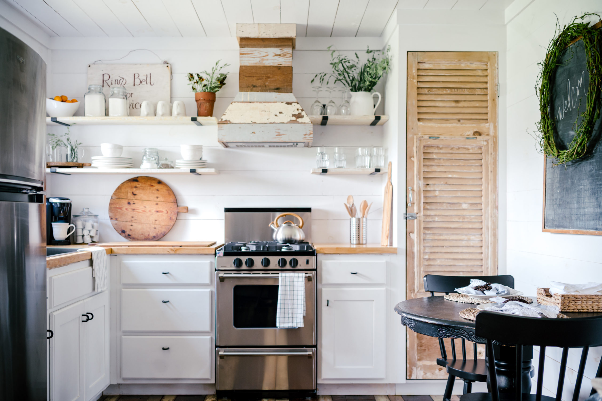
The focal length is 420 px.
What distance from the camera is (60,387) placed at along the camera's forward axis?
6.83 feet

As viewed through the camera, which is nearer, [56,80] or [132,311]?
[132,311]

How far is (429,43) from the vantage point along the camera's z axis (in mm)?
2762

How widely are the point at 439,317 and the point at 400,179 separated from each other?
1411 millimetres

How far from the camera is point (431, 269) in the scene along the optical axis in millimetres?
2762

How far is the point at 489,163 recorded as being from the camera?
9.01ft

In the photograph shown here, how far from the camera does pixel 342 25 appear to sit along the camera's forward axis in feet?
9.96

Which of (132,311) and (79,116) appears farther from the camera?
(79,116)

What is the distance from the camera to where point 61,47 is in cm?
323

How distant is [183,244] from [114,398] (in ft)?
3.45

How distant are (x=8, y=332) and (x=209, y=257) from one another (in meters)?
1.32

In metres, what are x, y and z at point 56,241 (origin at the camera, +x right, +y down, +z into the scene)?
(-1.67, 0.28, 2.89)

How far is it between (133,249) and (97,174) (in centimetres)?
89

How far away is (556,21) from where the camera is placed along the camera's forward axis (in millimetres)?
2148

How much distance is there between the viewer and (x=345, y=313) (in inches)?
106

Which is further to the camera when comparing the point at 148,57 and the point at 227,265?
the point at 148,57

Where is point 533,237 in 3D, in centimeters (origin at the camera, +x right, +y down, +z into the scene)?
(132, 21, 240)

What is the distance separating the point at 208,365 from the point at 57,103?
2.12 m

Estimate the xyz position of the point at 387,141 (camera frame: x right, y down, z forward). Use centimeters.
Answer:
(63, -43, 309)

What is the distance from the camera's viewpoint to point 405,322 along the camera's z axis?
158 centimetres

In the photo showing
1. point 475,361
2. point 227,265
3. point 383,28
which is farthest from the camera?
point 383,28

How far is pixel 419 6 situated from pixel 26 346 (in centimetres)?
275

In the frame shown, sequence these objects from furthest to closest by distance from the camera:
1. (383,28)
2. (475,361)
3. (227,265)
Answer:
(383,28), (227,265), (475,361)
